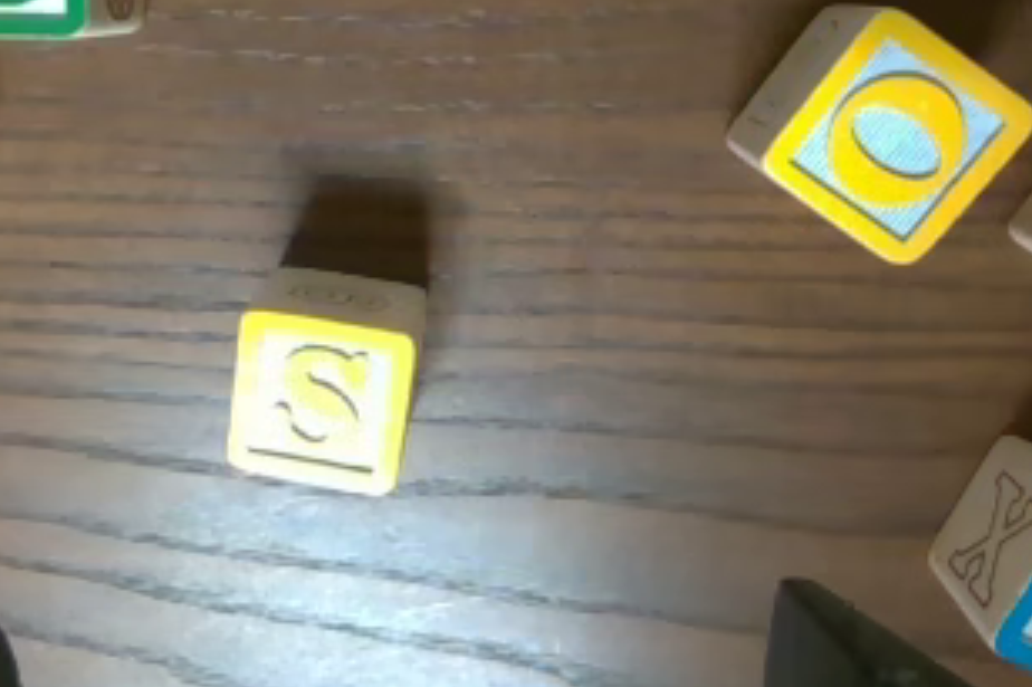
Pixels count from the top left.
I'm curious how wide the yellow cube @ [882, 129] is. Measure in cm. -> approx. 3.6 centimeters
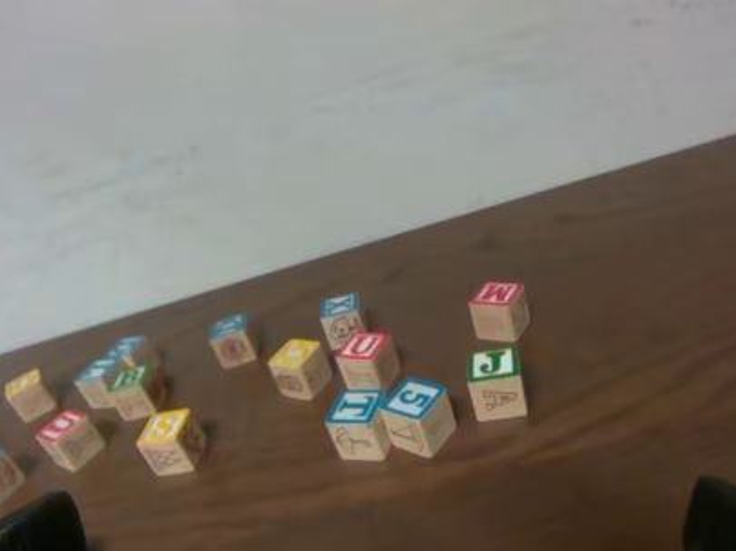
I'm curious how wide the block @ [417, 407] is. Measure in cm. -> approx. 3.8 centimeters
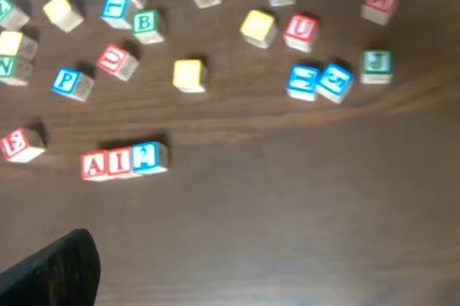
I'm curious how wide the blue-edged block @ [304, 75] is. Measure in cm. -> approx. 3.3 centimeters
